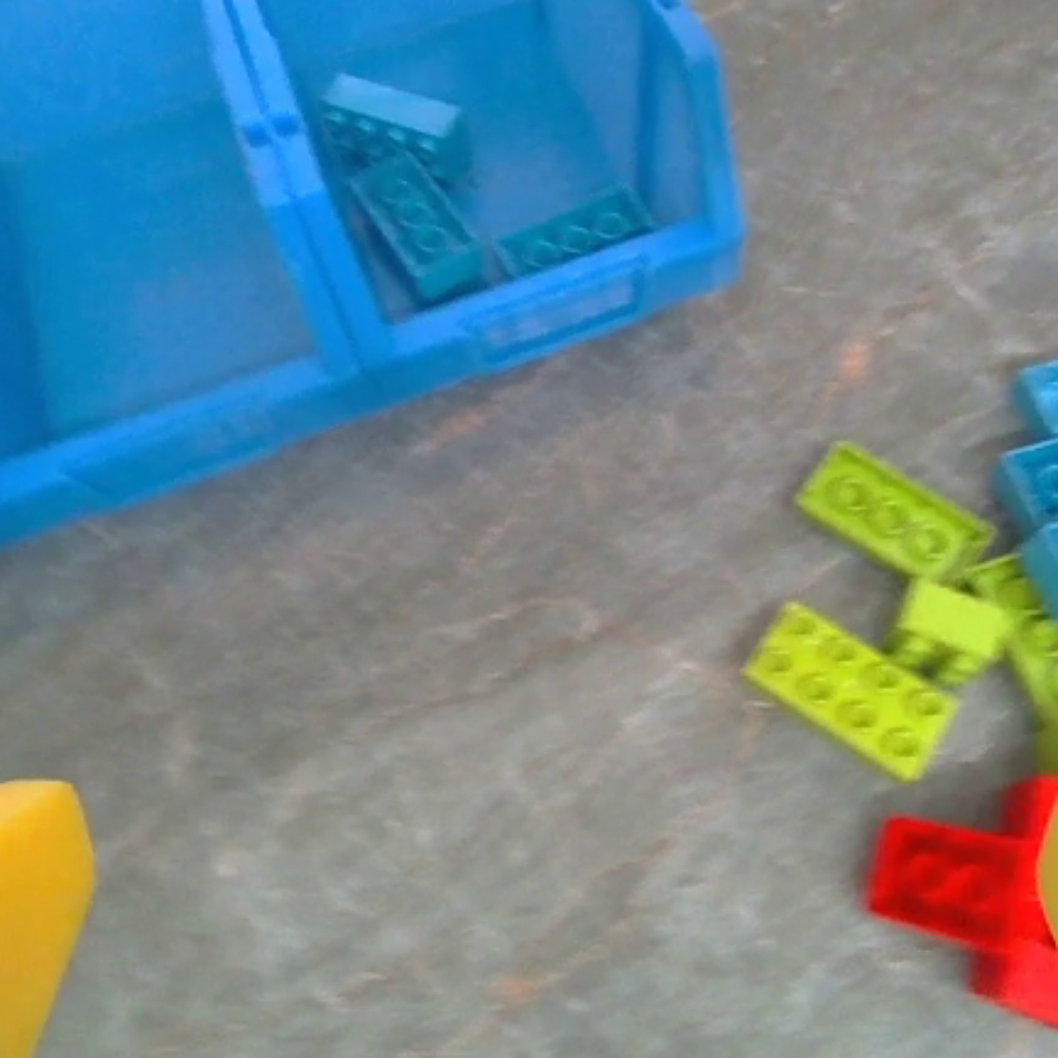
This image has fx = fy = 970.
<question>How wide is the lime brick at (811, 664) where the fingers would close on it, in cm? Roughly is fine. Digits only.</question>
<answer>3</answer>
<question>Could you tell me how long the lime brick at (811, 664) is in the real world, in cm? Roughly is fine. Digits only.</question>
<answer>7</answer>
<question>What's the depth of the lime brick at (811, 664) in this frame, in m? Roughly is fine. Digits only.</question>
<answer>0.33</answer>
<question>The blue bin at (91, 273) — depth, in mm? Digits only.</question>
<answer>445</answer>
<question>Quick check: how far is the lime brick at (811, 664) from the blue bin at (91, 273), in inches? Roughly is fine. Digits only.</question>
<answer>14</answer>
